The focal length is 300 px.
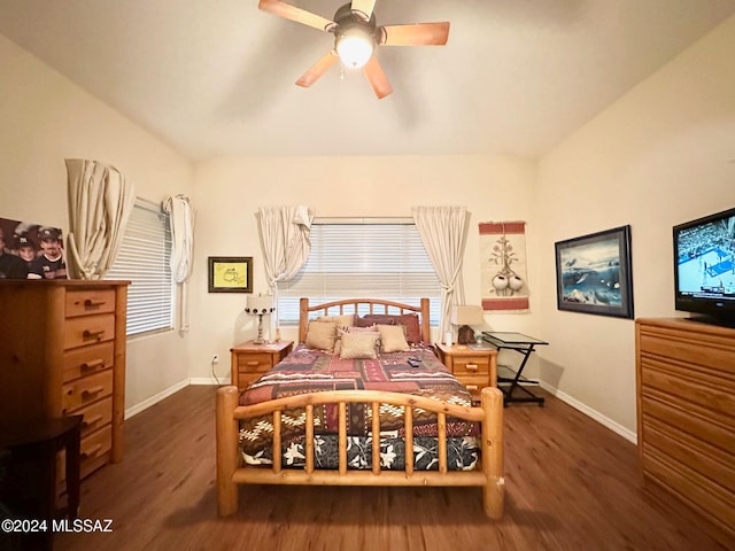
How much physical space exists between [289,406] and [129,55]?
8.36ft

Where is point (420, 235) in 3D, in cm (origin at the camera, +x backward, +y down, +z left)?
(-364, -48, -65)

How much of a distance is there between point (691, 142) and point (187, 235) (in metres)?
4.48

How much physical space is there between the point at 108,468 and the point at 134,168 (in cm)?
256

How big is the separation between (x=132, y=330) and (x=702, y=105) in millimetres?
4872

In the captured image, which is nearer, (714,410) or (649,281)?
(714,410)

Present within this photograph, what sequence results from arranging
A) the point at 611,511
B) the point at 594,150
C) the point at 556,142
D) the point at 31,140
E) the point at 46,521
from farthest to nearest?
the point at 556,142 > the point at 594,150 > the point at 31,140 > the point at 611,511 > the point at 46,521

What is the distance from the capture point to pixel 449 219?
361 cm

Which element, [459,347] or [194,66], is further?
[459,347]

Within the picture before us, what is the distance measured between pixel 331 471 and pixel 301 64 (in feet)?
8.71

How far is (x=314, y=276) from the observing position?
3.73 meters

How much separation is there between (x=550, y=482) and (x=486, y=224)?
2668mm

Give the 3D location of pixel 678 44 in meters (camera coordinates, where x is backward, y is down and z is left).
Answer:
(-1.96, -1.51, -2.02)

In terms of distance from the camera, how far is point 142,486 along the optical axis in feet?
6.14

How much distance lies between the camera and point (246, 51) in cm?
201

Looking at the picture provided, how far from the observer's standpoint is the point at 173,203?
330 cm

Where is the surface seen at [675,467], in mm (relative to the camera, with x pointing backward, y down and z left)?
(-1635, 1045, -1675)

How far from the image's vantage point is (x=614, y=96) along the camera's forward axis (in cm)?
251

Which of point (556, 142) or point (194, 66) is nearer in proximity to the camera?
point (194, 66)

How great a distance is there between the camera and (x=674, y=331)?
65.1 inches

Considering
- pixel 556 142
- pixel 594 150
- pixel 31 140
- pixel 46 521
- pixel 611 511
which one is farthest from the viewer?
pixel 556 142

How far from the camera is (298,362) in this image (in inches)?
101

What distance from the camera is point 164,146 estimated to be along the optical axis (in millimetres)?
3311
